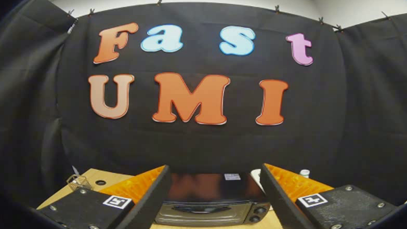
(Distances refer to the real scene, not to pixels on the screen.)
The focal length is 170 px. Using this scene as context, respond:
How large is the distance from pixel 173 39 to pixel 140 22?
0.241 meters

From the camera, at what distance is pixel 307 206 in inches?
2.62

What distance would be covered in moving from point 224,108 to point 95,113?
68.4 cm

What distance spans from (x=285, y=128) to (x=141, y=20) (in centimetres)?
102.8

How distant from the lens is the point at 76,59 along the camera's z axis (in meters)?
0.735

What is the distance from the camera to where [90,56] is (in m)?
0.751

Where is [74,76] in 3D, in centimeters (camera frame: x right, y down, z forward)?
(-75.1, -23.8, 74.6)

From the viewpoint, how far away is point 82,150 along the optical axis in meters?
0.804

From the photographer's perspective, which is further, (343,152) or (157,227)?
(343,152)

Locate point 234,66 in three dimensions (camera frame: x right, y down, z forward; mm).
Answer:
(148, -265, 781)

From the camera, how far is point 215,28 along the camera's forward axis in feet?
2.493

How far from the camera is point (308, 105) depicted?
811 mm

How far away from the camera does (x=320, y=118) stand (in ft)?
2.694

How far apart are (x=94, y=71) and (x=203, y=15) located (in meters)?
0.681

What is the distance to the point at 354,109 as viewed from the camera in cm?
76.0

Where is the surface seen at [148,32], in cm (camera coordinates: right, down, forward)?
(-29.3, -47.7, 75.2)

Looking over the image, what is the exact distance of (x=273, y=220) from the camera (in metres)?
0.435

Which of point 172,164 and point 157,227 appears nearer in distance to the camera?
point 157,227

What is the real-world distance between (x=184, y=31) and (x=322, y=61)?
0.826 metres

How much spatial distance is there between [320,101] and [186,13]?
3.049 feet

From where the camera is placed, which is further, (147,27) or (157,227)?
(147,27)
